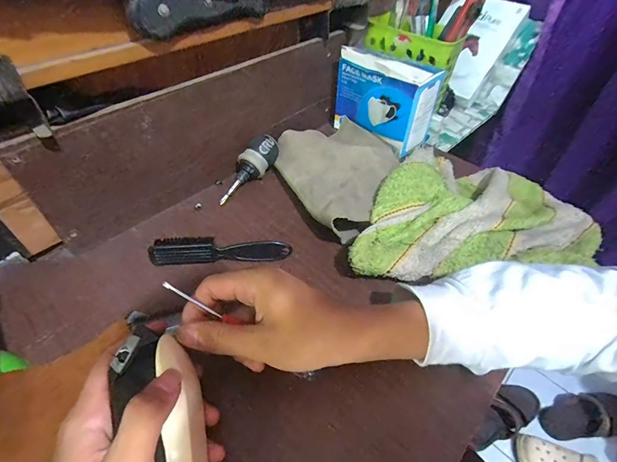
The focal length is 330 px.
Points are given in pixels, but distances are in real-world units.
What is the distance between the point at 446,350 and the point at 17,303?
37.6cm

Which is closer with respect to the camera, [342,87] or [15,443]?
[15,443]

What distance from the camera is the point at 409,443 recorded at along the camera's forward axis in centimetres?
23.7

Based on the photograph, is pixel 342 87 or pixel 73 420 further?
pixel 342 87

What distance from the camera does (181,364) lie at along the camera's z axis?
0.700 feet

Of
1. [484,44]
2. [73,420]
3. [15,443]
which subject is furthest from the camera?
[484,44]

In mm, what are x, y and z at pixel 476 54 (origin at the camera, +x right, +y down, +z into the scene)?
(322, -341, 642)

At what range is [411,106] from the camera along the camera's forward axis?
42.3 cm

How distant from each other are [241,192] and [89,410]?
0.924 feet

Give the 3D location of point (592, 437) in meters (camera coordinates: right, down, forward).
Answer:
(0.778, 0.566, 0.915)

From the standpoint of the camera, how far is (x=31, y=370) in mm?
248

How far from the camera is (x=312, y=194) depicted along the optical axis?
0.372 metres

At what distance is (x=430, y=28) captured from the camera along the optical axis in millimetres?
491

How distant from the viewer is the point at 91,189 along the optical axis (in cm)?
32.7

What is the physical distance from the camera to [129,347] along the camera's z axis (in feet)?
0.692

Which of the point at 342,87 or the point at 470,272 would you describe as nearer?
the point at 470,272

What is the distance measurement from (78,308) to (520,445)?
1082mm

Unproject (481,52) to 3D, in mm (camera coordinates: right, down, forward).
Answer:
(331, -342, 639)

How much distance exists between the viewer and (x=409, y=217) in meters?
0.351

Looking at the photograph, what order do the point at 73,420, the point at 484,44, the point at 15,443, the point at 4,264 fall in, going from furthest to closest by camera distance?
the point at 484,44, the point at 4,264, the point at 15,443, the point at 73,420

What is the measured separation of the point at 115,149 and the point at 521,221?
0.422 m

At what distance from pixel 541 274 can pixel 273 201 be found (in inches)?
11.02

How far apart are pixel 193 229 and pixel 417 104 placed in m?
0.315
